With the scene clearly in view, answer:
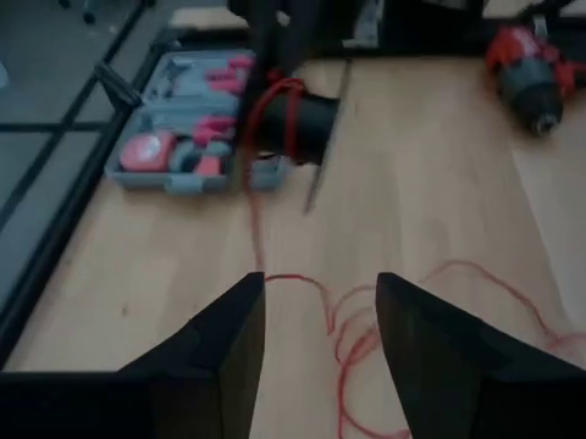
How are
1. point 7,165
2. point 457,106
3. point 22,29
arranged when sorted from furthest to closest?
1. point 22,29
2. point 7,165
3. point 457,106

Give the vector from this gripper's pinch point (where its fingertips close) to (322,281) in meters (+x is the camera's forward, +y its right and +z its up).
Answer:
(0.254, 0.019, -0.037)

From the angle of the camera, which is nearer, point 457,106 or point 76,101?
point 457,106

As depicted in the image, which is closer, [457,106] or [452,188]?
[452,188]

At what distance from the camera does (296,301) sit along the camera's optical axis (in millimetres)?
353

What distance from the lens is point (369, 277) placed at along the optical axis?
1.189 ft

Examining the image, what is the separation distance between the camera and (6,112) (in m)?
1.987

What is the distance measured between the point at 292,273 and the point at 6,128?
7.036ft

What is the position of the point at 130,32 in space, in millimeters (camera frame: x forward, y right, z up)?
(2399, -1000, 1149)

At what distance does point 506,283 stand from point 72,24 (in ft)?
9.914

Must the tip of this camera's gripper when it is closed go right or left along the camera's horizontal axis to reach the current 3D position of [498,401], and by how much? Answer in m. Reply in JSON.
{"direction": "right", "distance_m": 0.021}

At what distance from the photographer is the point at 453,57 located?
568 millimetres

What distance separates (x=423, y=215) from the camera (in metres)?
0.401

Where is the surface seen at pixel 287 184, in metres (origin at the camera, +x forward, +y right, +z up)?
(0.441, -0.006, 0.039)

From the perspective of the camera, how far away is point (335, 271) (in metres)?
0.369

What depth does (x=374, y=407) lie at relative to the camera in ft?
0.966

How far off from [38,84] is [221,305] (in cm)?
257.6

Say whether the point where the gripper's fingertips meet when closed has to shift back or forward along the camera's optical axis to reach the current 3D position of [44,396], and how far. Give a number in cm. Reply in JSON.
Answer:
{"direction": "back", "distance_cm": 7.4}

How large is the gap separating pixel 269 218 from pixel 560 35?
1.539ft

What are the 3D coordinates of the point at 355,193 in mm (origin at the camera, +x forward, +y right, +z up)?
(425, 67, 28)

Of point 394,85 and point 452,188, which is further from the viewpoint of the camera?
point 394,85

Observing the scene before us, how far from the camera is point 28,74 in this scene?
7.200 ft

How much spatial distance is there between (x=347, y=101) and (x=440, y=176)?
0.553 ft

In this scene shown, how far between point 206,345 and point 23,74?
9.008ft

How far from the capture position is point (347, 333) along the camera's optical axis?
1.087ft

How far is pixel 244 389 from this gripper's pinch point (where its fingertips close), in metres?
0.039

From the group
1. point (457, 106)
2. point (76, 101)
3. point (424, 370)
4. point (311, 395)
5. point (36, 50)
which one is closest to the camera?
point (424, 370)
